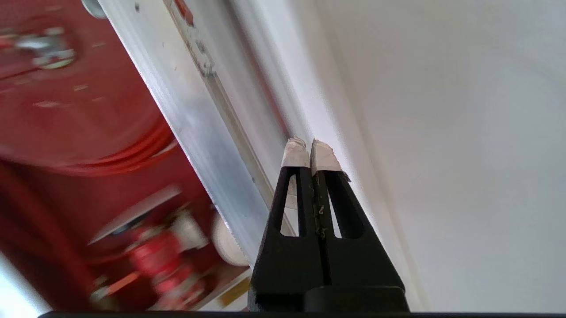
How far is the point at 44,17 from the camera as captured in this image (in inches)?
19.83

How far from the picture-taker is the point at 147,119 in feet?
1.924

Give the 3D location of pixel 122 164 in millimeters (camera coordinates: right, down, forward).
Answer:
(-358, 12, 636)

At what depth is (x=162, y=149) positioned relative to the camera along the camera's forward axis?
66.2 cm

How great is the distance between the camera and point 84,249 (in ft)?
2.164

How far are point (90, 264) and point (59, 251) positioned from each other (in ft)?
0.251

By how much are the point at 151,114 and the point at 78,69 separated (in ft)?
0.476

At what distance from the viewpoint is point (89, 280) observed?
636mm

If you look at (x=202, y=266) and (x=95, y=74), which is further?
(x=202, y=266)

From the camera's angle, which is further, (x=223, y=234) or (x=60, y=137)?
(x=223, y=234)

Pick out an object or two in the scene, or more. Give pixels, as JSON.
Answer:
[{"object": "door", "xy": [208, 127]}]

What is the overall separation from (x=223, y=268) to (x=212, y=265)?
4.1 centimetres

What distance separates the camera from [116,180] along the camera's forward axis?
0.690 meters

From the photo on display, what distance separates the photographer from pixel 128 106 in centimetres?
56.6

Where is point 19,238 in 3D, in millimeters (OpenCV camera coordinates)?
(-495, 150, 534)

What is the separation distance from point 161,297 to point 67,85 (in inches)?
20.49

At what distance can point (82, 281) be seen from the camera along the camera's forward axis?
627 millimetres

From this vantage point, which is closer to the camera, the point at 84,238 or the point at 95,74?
the point at 95,74
